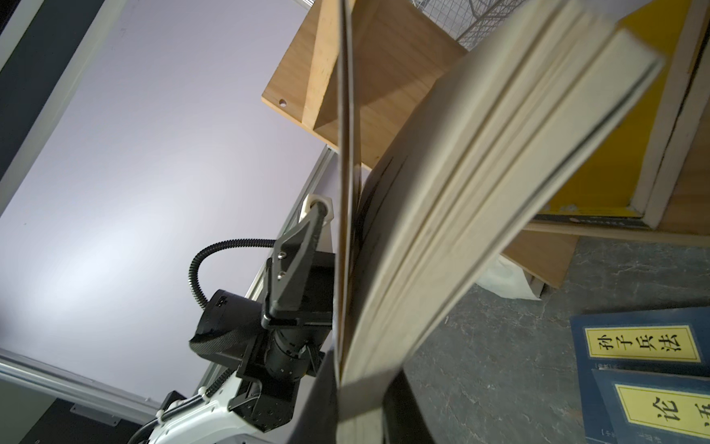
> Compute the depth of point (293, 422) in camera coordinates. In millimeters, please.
409 mm
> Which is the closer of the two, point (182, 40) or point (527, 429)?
point (527, 429)
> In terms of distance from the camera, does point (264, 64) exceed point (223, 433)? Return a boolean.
true
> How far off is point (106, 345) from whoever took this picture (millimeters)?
663 mm
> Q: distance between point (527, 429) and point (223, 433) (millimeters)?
388 mm
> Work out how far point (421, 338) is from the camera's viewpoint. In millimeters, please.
69 mm
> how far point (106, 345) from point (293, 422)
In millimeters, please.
558 mm
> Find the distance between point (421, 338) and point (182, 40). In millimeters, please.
827 mm
